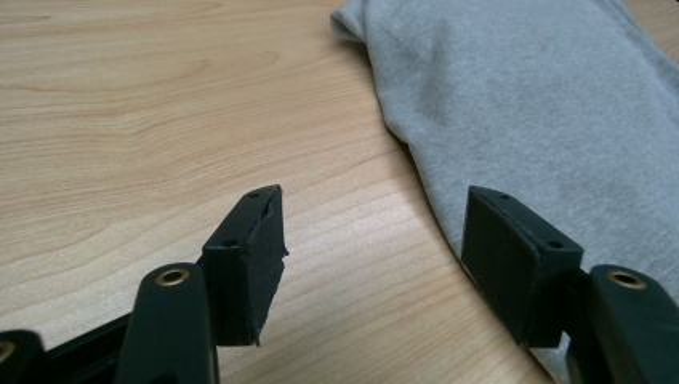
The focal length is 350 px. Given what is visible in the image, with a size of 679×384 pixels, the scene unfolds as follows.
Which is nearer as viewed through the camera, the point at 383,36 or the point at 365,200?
the point at 365,200

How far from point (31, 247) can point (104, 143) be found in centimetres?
5.3

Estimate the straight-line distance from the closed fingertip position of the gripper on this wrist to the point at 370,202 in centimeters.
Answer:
5.3

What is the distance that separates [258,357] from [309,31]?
0.207 m

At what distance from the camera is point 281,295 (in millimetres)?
133

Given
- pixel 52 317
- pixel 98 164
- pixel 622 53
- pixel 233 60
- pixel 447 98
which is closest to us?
pixel 52 317

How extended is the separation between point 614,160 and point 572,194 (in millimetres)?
39

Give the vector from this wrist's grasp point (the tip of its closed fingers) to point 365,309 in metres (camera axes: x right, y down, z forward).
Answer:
(0.000, 0.040, 0.023)

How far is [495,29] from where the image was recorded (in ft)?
0.672

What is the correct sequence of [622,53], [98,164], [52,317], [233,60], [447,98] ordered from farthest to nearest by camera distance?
[622,53] → [233,60] → [447,98] → [98,164] → [52,317]

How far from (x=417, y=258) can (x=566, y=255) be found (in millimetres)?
89

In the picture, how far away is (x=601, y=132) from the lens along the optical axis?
0.645 feet

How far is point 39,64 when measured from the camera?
0.583ft

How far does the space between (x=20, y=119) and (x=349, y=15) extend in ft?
0.598

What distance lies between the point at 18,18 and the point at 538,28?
1.008 feet

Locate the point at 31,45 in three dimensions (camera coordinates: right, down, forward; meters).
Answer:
(-0.164, -0.078, 0.184)

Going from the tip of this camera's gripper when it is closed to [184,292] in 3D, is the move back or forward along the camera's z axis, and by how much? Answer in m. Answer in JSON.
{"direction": "back", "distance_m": 0.051}

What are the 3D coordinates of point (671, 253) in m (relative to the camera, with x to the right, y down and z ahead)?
(0.155, 0.029, 0.160)

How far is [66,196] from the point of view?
0.460 feet

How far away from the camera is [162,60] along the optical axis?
0.196 metres

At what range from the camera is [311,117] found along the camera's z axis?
19.0 cm

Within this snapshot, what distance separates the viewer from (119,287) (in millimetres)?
124

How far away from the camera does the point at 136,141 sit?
0.161 m

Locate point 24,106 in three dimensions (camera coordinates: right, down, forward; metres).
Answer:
(-0.147, -0.040, 0.161)

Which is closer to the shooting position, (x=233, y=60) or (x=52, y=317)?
(x=52, y=317)

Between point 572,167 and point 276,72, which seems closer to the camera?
point 572,167

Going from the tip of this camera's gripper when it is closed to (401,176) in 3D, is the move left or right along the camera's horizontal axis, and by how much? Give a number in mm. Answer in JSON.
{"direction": "right", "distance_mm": 22}
